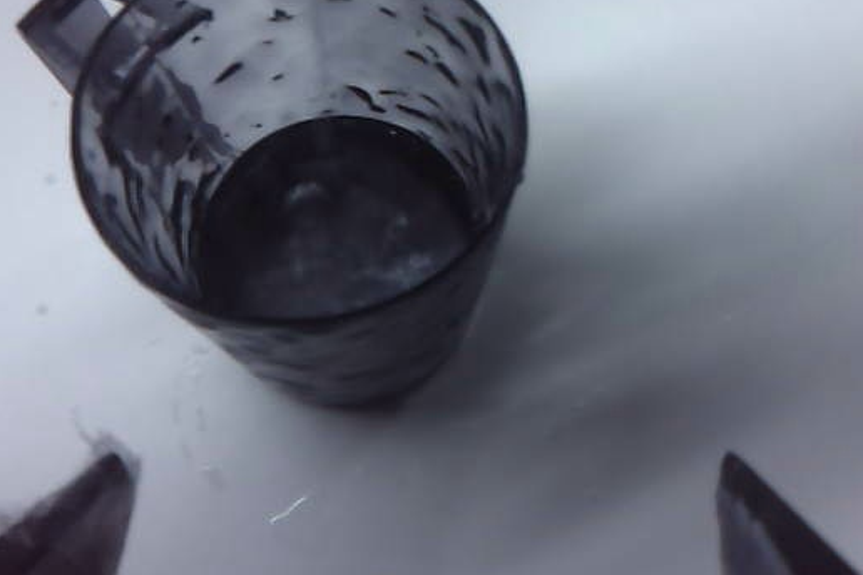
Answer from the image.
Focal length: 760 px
- the cup at x=328, y=211 L/R of the gripper: Left
- camera-to-cup at x=328, y=211 distance: 0.209 m
